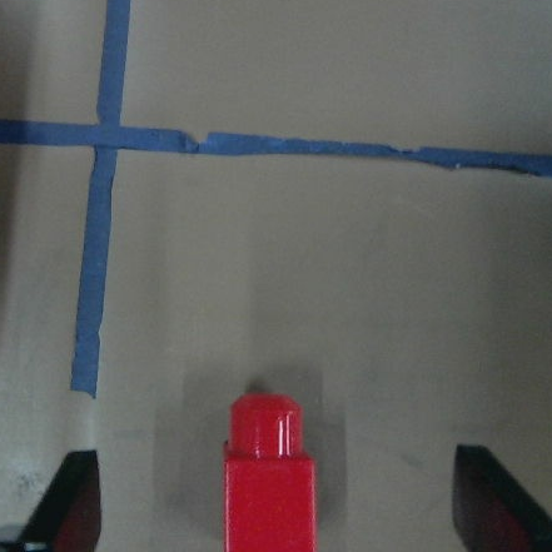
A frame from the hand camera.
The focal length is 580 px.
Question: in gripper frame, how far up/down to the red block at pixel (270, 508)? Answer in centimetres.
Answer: Down: 3 centimetres.

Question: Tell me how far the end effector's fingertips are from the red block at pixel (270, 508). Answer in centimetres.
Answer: 5 centimetres.

